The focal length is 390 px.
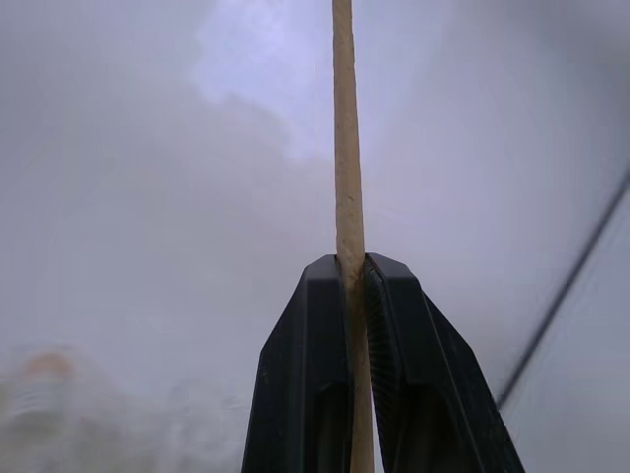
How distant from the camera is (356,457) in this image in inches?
3.42

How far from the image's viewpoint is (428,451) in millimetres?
63

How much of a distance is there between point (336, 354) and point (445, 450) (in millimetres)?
22

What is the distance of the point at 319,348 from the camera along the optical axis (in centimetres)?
6.4

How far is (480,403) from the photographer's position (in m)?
0.060

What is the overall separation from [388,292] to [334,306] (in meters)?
0.011

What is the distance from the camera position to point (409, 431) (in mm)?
64

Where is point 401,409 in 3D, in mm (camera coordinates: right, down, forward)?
(14, 28, 62)

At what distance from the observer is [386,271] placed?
3.15 inches

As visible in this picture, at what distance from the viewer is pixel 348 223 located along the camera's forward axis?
0.098 meters

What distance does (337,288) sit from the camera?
75 millimetres

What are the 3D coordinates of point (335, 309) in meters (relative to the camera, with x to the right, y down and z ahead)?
(0.004, 0.013, 0.070)

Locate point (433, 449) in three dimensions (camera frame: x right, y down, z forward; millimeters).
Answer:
(19, 34, 62)

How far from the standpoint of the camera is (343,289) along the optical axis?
76mm

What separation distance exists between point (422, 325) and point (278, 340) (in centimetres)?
2.6
